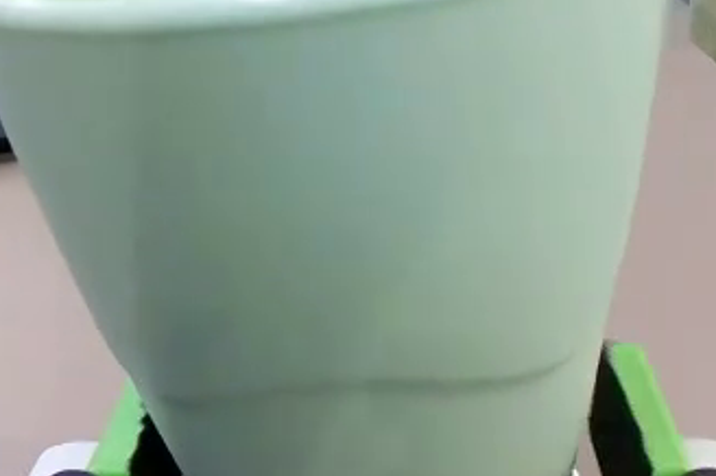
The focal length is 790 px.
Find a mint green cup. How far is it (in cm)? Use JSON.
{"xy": [321, 81], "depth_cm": 5.6}
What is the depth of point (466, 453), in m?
0.084
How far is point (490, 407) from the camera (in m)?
0.081
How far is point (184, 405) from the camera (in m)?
0.084
